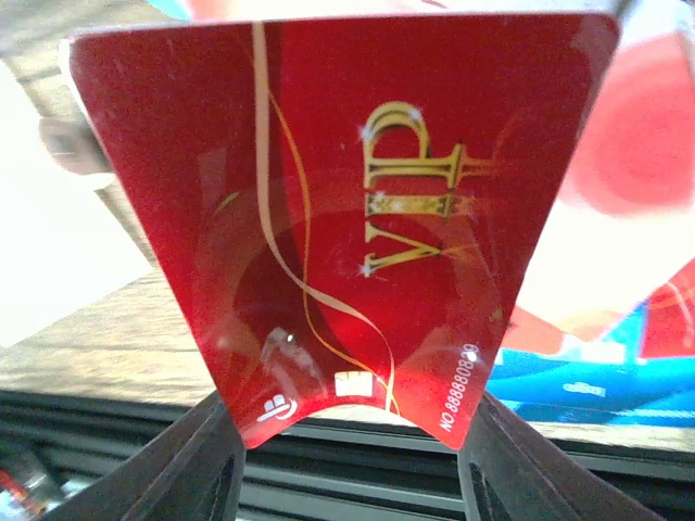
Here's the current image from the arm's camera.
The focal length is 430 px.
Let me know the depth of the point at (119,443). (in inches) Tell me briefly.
Maybe 11.4 inches.

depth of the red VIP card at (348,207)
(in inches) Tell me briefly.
Roughly 2.1 inches.

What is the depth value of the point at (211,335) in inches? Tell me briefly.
Somewhere near 2.6 inches.

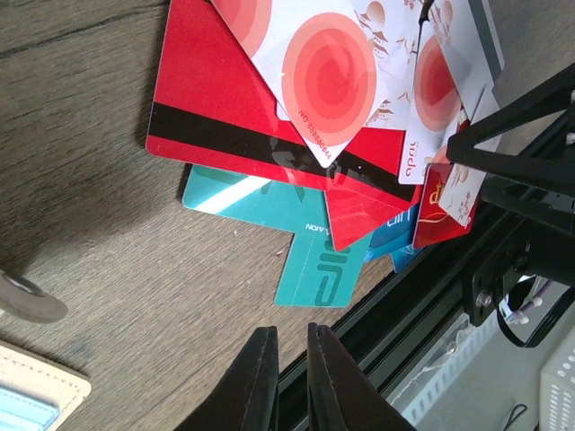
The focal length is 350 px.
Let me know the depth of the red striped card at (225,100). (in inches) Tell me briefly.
Maybe 5.1 inches.

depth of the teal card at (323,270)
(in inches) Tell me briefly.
Roughly 7.4 inches.

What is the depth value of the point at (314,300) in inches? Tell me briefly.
Somewhere near 7.5 inches.

